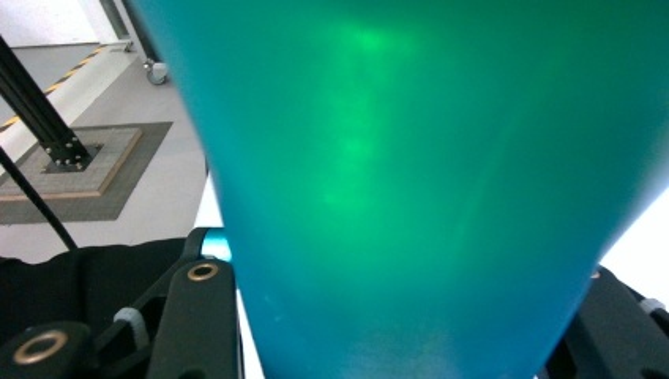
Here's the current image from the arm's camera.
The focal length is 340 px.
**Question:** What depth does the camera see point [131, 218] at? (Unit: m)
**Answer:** 1.174 m

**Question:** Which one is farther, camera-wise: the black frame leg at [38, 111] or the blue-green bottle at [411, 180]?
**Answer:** the black frame leg

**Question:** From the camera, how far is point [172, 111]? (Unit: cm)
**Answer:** 167.2 cm

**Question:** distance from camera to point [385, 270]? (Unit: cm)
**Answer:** 5.3 cm

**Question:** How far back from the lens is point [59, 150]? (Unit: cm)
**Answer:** 134.5 cm

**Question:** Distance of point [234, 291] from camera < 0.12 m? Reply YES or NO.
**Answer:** YES

